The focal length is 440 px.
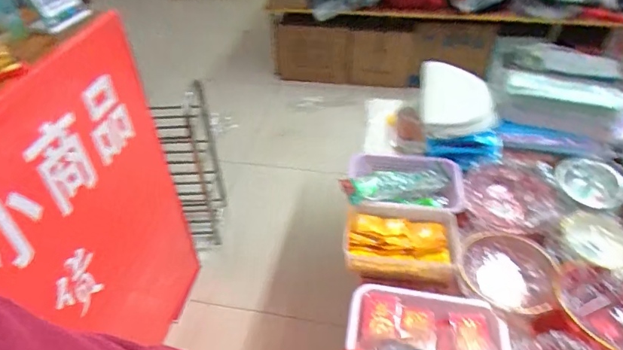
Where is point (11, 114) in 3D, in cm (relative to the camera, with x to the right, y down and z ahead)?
(-85.3, -17.3, 122.5)

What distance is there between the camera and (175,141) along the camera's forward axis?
160.4 cm

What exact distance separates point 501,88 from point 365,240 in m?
0.657

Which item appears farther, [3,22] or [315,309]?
[315,309]

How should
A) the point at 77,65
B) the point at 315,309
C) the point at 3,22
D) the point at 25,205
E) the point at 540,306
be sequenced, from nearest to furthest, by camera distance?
the point at 25,205 → the point at 540,306 → the point at 3,22 → the point at 77,65 → the point at 315,309

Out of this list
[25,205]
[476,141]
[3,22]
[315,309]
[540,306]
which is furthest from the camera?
[315,309]

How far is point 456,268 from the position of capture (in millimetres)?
1002

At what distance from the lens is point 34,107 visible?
120.9 cm

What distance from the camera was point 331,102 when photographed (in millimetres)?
2587

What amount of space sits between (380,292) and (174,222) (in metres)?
0.998

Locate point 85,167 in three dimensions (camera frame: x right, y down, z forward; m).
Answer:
(-0.533, -0.017, 1.018)

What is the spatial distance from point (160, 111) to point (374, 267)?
1003 mm

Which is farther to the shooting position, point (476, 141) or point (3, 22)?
point (476, 141)

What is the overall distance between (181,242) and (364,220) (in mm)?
850

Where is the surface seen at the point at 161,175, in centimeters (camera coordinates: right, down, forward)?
(-56.5, 0.4, 163.2)

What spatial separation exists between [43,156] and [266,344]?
0.985 m

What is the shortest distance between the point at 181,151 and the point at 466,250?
3.520 feet

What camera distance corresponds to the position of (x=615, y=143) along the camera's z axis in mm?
1355

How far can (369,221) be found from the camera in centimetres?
117.0

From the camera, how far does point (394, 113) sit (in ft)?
5.137

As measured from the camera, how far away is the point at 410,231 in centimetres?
113.1

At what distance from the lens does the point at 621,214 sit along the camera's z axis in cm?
119.4

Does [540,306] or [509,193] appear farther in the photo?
[509,193]
